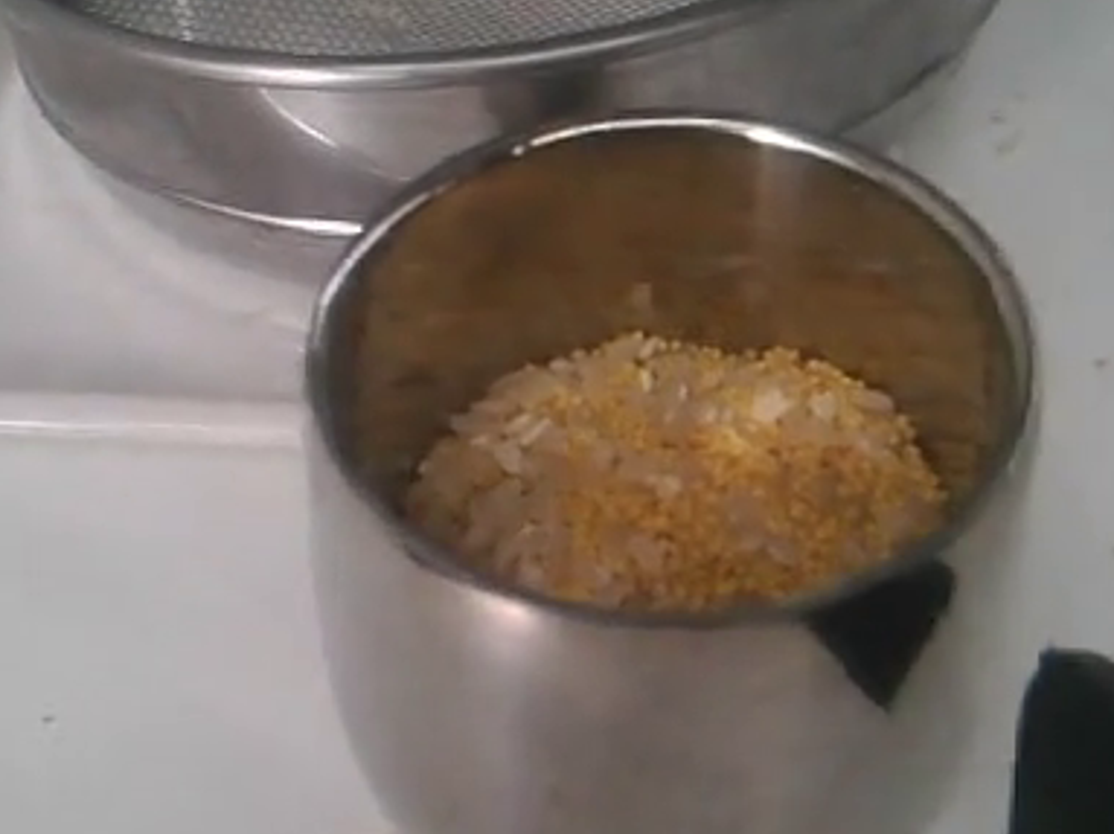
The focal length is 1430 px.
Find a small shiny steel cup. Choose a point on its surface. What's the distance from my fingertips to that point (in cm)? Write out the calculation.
Where the fingertips would meet: at (471, 754), depth ≈ 12.0 cm
Small shiny steel cup: at (620, 780), depth ≈ 12.4 cm
Ahead = object depth - fingertip depth = 12.4 - 12.0 = 0.4 cm
Right of the fingertips ≈ 1.3 cm
Down from the fingertips ≈ 0.3 cm
Distance = sqrt(ahead^2 + right^2 + down^2) = sqrt(0.4^2 + 1.3^2 + 0.3^2) = 1.4 cm
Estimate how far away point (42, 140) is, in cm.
28.4
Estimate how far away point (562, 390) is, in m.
0.17
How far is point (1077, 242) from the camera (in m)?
0.24
